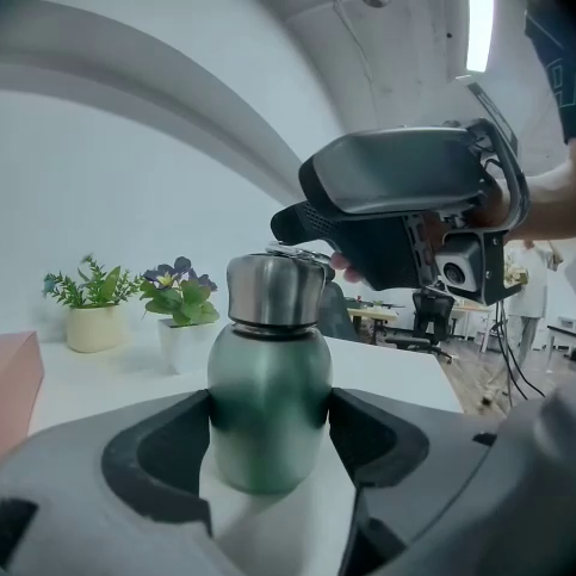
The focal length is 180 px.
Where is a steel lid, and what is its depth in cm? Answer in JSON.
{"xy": [271, 290], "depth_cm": 7.0}
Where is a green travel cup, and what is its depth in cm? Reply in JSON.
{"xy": [268, 394], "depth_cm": 6.7}
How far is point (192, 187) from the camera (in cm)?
47.6
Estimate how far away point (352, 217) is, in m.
0.06
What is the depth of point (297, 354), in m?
0.07
